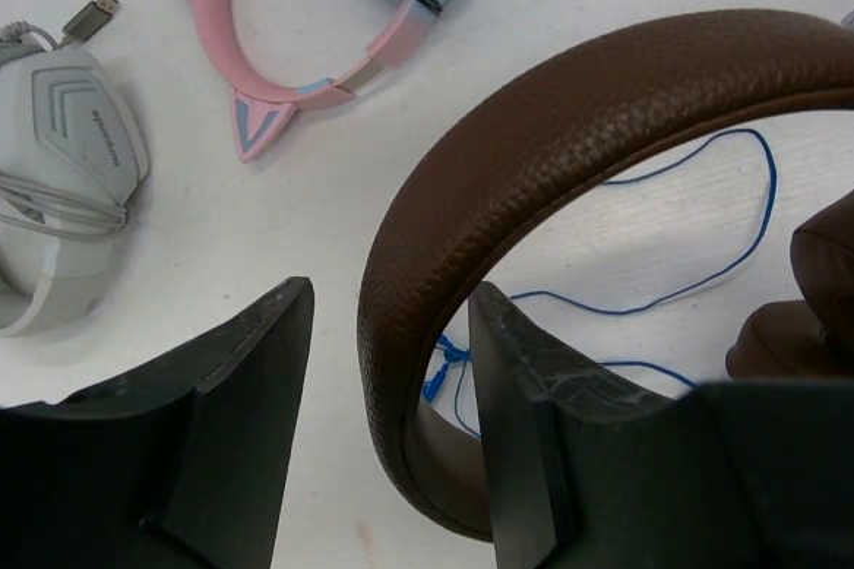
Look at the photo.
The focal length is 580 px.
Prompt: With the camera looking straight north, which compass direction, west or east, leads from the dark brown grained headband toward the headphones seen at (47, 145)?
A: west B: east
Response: A: west

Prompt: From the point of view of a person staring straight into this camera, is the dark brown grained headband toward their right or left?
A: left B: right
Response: A: left

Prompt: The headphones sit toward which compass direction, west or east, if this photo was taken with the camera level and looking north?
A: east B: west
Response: B: west

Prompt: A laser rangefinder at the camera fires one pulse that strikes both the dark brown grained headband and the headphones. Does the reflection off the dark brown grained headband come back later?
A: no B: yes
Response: A: no

